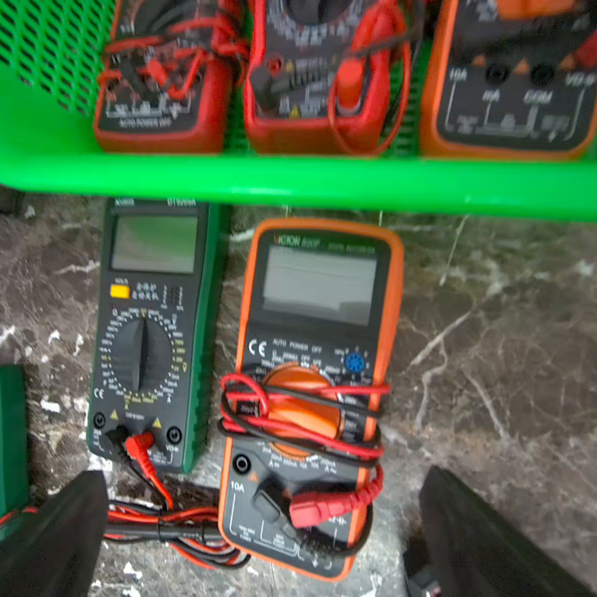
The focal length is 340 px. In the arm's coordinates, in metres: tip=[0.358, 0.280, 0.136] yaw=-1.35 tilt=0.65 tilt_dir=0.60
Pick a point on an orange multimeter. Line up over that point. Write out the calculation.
Orange multimeter: pixel (301, 481)
Spot straight below the gripper: (302, 434)
Offset right in the picture ≈ -0.003 m
Offset up in the picture ≈ -0.025 m
Picture right, in the arm's axes = (cos(yaw), sin(yaw)) = (cos(-1.35), sin(-1.35)) = (0.219, -0.976)
Picture up, in the arm's axes = (-sin(yaw), cos(yaw)) = (0.976, 0.219)
Move = offset right × picture right + offset up × picture up = -0.003 × (0.219, -0.976) + (-0.025) × (0.976, 0.219) = (-0.025, -0.003) m
Goal = tip + move = (0.358, 0.280) + (-0.025, -0.003) = (0.333, 0.277) m
Length of the move = √((-0.025)² + (-0.003)²) = 0.025 m
Lined up to begin with (within 0.02 m)? 0.025 ≥ 0.02, so no
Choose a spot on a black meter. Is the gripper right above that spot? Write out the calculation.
Black meter: pixel (164, 239)
Spot straight below the gripper: (302, 434)
Offset right in the picture ≈ -0.092 m
Offset up in the picture ≈ 0.102 m
Picture right, in the arm's axes = (cos(yaw), sin(yaw)) = (cos(-1.35), sin(-1.35)) = (0.219, -0.976)
Picture up, in the arm's axes = (-sin(yaw), cos(yaw)) = (0.976, 0.219)
Move = offset right × picture right + offset up × picture up = -0.092 × (0.219, -0.976) + 0.102 × (0.976, 0.219) = (0.079, 0.112) m
Goal = tip + move = (0.358, 0.280) + (0.079, 0.112) = (0.437, 0.392) m
Length of the move = √(0.079² + 0.112²) = 0.137 m
Lined up (within 0.02 m)? 0.137 ≥ 0.02, so no
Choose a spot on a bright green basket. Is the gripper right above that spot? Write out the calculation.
Bright green basket: pixel (9, 42)
Spot straight below the gripper: (302, 434)
Offset right in the picture ≈ -0.153 m
Offset up in the picture ≈ 0.191 m
Picture right, in the arm's axes = (cos(yaw), sin(yaw)) = (cos(-1.35), sin(-1.35)) = (0.219, -0.976)
Picture up, in the arm's axes = (-sin(yaw), cos(yaw)) = (0.976, 0.219)
Move = offset right × picture right + offset up × picture up = -0.153 × (0.219, -0.976) + 0.191 × (0.976, 0.219) = (0.153, 0.191) m
Goal = tip + move = (0.358, 0.280) + (0.153, 0.191) = (0.511, 0.471) m
Length of the move = √(0.153² + 0.191²) = 0.245 m
Lined up (within 0.02 m)? 0.245 ≥ 0.02, so no
